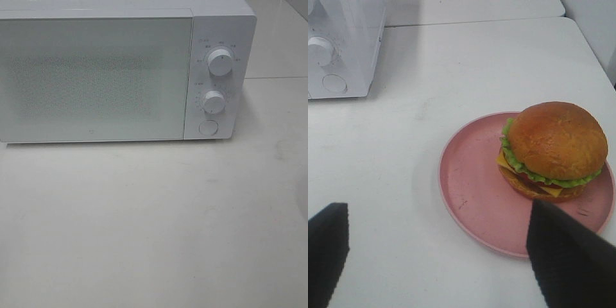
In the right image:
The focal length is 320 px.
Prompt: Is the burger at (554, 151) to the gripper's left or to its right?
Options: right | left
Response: right

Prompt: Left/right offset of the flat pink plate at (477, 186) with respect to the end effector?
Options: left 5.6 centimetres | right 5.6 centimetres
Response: right 5.6 centimetres

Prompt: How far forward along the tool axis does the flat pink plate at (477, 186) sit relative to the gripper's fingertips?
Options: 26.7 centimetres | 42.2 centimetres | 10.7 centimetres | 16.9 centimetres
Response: 26.7 centimetres

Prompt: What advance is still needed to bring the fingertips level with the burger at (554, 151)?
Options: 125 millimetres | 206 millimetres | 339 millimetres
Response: 206 millimetres

